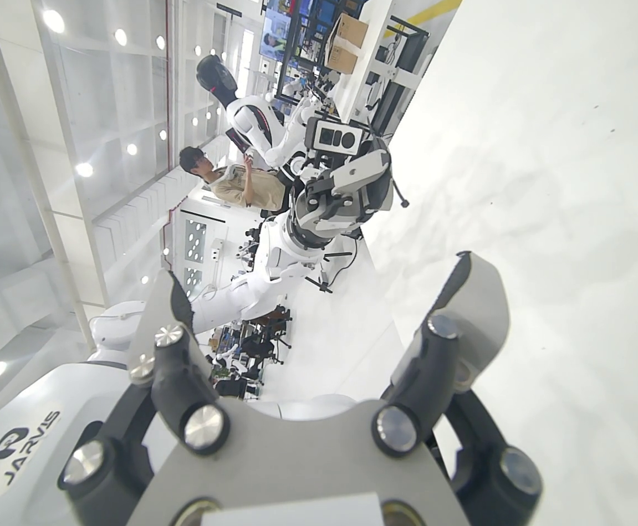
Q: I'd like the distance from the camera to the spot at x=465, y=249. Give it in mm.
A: 279 millimetres
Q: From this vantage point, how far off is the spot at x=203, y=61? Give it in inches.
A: 54.9 inches
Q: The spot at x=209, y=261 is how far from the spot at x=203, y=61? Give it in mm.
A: 4493 millimetres
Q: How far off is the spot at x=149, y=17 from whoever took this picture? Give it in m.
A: 3.714 metres
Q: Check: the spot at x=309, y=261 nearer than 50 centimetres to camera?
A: yes
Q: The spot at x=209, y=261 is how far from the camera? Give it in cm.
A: 539.7 centimetres
